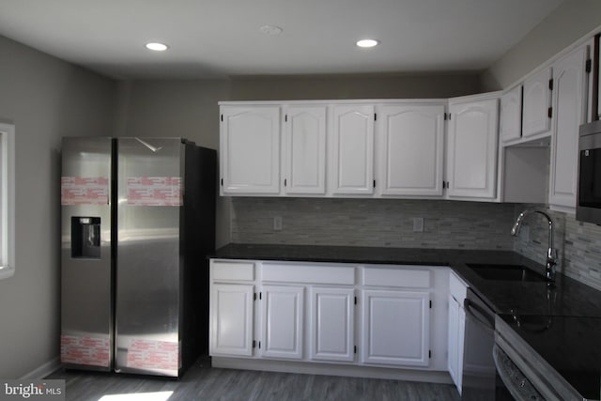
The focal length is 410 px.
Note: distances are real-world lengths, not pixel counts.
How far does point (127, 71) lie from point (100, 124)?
1.78 ft

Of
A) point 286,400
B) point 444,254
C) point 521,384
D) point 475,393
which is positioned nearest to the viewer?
point 521,384

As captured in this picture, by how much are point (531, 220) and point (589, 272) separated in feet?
2.73

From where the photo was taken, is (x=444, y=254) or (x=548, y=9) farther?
(x=444, y=254)

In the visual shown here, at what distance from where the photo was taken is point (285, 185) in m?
3.34

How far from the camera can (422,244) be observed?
3525 millimetres

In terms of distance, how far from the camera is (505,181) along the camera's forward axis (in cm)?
282

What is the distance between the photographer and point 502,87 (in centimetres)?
296

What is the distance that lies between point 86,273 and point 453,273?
2616 millimetres

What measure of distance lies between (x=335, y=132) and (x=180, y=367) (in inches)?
83.1

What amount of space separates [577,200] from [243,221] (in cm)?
261

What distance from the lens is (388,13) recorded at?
7.38 ft

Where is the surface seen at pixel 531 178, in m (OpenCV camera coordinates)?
(1.56, -0.15, 2.79)

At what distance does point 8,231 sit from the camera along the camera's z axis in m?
2.68

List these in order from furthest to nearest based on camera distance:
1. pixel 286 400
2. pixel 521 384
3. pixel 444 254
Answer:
pixel 444 254
pixel 286 400
pixel 521 384

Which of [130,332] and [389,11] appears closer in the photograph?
[389,11]

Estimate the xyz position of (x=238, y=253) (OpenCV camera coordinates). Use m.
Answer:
(-0.48, 0.41, 3.20)

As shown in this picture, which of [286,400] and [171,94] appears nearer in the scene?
[286,400]

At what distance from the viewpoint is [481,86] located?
134 inches

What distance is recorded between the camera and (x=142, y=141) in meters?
2.95

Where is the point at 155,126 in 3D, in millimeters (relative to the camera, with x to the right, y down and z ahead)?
(-1338, -684, 3809)

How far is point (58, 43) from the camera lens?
280 centimetres

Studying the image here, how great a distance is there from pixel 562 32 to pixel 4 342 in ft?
12.4
